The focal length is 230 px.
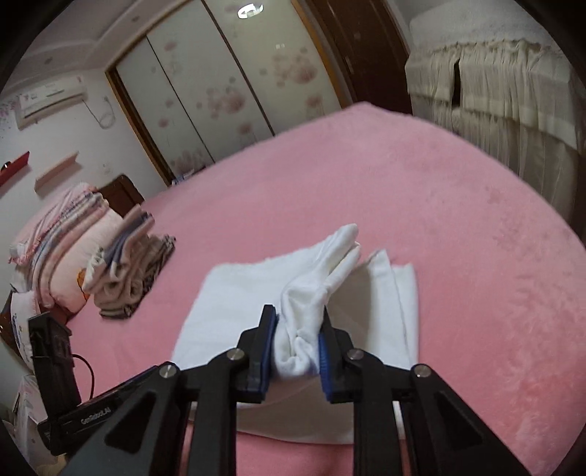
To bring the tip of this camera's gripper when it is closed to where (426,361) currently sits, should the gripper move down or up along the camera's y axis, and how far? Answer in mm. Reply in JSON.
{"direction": "down", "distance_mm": 59}

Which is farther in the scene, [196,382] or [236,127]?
[236,127]

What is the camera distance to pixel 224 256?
0.43 m

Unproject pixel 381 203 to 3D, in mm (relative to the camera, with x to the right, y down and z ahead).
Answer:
(141, -79, 341)

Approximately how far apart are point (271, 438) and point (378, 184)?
1.381ft

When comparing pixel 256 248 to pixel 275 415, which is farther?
pixel 256 248

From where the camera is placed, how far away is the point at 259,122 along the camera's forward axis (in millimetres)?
1903

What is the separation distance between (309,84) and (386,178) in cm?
186.9

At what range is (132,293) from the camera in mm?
450

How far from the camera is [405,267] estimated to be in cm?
22.3

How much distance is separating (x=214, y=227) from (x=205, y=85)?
2.00 meters

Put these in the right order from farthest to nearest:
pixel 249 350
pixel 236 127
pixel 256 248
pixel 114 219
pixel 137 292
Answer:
pixel 236 127
pixel 114 219
pixel 137 292
pixel 256 248
pixel 249 350

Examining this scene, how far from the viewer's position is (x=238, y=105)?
1778mm

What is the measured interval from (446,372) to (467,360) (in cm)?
2.2

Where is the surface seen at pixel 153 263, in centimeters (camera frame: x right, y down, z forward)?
(-39.9, 3.2, 54.1)

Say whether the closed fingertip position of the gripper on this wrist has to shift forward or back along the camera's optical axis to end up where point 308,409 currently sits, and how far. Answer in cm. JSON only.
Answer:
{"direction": "forward", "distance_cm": 3.0}

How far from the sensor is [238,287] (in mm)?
288

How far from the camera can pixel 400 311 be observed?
0.19 meters

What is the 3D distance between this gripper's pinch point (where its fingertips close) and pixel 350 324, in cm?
9.0

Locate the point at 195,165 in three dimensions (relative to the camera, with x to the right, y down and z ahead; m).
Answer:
(-1.131, -0.982, 2.228)

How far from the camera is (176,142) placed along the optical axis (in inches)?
80.03

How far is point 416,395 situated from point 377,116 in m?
1.01

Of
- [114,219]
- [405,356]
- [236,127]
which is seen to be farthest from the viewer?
[236,127]

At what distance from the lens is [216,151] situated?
2.11 meters

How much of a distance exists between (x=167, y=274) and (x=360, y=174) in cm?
51.7

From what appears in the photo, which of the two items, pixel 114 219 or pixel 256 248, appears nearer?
pixel 256 248

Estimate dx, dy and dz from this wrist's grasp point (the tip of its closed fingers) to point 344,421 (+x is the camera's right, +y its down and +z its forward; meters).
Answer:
(0.039, 0.101, 0.011)
